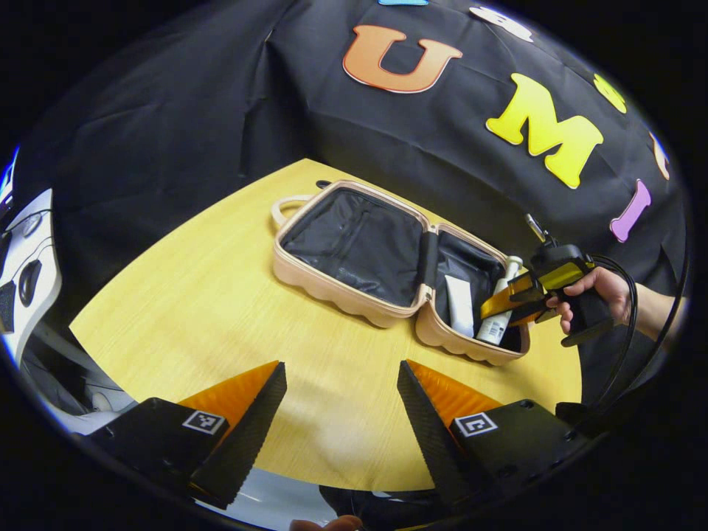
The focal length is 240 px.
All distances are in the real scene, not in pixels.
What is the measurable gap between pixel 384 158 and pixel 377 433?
682 mm

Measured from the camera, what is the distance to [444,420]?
0.237ft

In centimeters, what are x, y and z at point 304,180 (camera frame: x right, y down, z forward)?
(-12.0, -23.8, 53.2)

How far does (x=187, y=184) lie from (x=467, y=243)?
841mm

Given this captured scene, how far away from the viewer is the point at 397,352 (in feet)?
1.068

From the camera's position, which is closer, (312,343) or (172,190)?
(312,343)

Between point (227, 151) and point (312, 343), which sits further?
point (227, 151)

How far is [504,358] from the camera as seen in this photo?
315mm

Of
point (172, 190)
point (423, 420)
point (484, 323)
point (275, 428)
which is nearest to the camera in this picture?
point (423, 420)

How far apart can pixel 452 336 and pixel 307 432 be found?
24.9 centimetres

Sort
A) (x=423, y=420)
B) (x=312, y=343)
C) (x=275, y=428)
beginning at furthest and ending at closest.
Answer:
(x=312, y=343), (x=275, y=428), (x=423, y=420)

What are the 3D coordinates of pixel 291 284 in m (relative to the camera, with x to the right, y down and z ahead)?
(-0.090, 0.031, 0.327)

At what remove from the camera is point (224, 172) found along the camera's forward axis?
2.094ft

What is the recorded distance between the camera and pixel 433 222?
0.623 metres

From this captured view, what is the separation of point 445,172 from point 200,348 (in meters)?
0.677

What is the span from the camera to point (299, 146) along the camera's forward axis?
2.031ft

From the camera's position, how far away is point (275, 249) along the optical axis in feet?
0.929

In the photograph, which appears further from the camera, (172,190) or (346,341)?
(172,190)

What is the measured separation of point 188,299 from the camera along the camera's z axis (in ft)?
0.822

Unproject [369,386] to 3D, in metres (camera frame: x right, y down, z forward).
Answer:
(0.022, 0.183, 0.274)

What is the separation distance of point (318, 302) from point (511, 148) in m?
0.635

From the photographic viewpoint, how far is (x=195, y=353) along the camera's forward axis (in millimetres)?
213

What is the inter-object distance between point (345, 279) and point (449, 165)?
48.3cm
